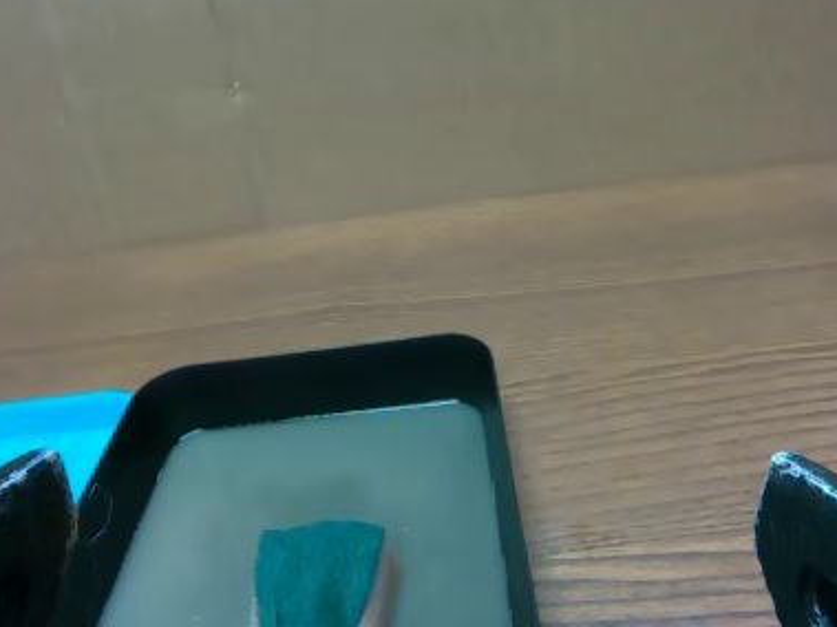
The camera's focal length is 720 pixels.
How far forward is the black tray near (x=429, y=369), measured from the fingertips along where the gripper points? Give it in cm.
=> 24.2
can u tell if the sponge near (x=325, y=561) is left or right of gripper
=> left
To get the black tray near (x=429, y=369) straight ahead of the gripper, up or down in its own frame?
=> down
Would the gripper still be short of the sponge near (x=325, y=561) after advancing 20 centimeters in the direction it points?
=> Nope
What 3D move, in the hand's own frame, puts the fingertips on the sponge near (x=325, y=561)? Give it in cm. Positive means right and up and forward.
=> [-3.3, -15.5, 12.0]
